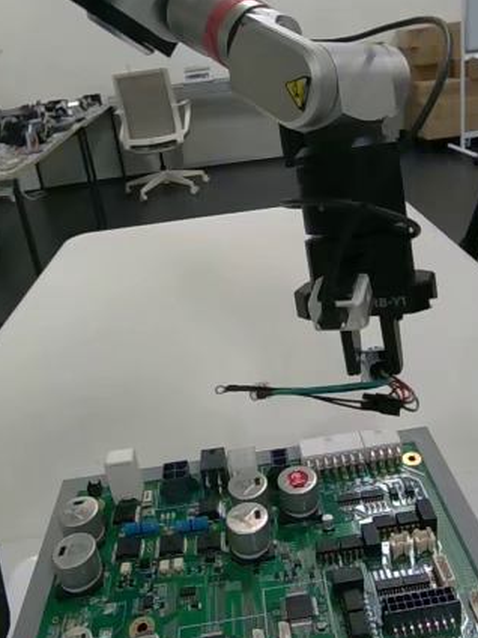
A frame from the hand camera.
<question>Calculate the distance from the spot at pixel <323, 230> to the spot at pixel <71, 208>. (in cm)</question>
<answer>Straight line: 424.2 cm.</answer>
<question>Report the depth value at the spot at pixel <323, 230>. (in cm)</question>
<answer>46.5 cm, roughly.</answer>
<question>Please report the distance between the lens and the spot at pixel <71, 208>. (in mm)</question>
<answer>The spot at pixel <71, 208> sits about 4426 mm away.</answer>
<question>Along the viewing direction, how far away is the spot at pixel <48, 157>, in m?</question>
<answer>Approximately 4.852 m.</answer>
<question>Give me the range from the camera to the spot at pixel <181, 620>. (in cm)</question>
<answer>Somewhere near 23.5 cm.</answer>
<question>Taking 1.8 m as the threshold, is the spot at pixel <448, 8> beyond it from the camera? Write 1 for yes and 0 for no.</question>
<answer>1</answer>
